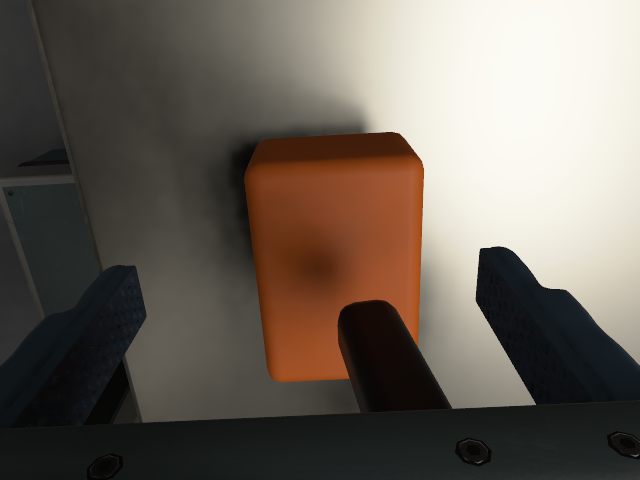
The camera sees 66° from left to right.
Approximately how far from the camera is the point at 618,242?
32.5cm

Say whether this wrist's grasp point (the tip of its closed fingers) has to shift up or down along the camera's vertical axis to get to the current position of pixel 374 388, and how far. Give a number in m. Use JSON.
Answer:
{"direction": "down", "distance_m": 0.032}

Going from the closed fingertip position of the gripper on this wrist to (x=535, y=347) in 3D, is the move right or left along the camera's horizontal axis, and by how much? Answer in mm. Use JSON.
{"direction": "right", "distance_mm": 55}

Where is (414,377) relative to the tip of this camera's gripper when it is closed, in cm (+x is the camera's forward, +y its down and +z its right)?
(-1.0, 2.8, 3.3)

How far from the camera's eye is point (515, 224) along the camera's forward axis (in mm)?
319

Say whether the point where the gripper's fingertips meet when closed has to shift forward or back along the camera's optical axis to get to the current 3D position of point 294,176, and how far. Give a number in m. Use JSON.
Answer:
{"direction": "forward", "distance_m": 0.048}

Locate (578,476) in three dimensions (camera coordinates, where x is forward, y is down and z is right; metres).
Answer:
(0.062, 0.030, 0.033)

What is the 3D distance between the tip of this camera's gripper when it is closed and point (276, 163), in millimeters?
71

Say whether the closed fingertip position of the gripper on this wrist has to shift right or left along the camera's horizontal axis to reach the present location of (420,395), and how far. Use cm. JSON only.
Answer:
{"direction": "right", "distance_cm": 3.3}

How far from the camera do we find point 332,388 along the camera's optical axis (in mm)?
372

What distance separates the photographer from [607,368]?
100mm

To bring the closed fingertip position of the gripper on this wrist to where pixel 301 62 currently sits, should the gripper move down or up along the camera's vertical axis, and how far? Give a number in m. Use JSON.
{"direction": "up", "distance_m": 0.114}

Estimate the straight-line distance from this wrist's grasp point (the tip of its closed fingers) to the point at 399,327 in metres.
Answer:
0.040

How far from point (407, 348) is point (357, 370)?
0.73 inches

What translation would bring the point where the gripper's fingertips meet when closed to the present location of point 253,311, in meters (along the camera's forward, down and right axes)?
(0.180, 0.036, -0.043)

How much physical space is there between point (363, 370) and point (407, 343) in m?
0.019

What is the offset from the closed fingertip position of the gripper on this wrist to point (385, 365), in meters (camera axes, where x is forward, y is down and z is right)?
(-0.004, 0.026, 0.025)

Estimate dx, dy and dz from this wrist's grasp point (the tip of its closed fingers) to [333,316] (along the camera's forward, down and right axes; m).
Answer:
(0.076, 0.023, 0.010)

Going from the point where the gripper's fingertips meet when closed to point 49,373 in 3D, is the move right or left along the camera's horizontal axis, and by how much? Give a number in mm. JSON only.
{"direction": "left", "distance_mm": 56}

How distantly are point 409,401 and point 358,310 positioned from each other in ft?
0.168
